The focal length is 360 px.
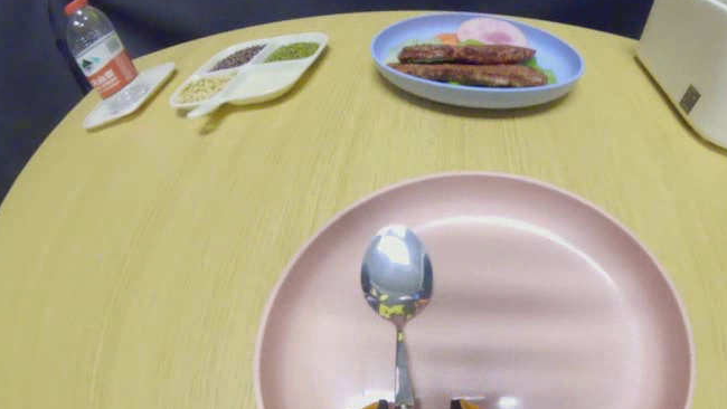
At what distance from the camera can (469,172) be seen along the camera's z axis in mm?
187

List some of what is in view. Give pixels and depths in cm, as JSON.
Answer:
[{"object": "spoon", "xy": [398, 289], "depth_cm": 16.3}, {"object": "pink plate", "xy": [604, 311], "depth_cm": 14.6}]

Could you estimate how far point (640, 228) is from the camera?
18.5cm

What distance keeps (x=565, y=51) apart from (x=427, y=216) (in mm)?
287

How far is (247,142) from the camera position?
0.928 ft

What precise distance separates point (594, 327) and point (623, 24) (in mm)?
682

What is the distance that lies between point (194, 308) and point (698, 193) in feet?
1.246

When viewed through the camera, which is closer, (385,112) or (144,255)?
(144,255)

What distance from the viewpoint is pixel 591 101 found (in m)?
0.287

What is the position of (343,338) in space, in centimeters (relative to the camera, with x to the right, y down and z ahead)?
(-1.1, 7.1, 15.8)

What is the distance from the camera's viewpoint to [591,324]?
0.471 ft

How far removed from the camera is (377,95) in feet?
1.006

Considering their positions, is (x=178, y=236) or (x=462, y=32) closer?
(x=178, y=236)

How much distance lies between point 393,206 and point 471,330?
0.083m

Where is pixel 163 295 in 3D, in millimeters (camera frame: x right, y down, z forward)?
(-129, 58, 195)

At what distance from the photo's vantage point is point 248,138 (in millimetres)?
287

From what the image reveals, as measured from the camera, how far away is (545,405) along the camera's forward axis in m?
0.122
